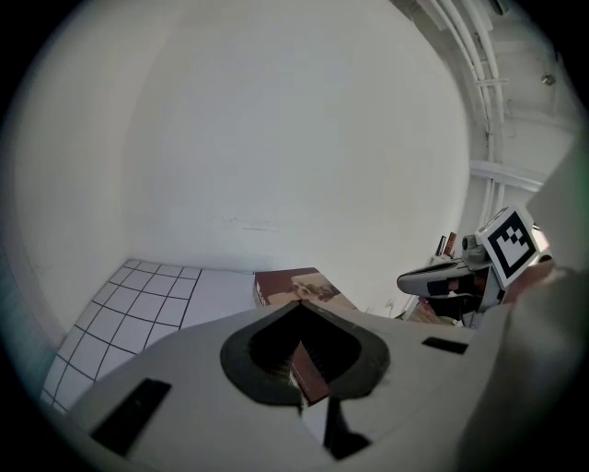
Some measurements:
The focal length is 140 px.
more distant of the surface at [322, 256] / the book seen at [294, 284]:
the surface at [322, 256]
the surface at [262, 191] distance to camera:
0.33m
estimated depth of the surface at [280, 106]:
0.26m
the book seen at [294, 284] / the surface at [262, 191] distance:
0.23m
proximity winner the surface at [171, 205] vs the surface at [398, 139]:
the surface at [171, 205]
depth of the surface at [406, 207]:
0.54m
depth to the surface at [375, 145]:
0.38m
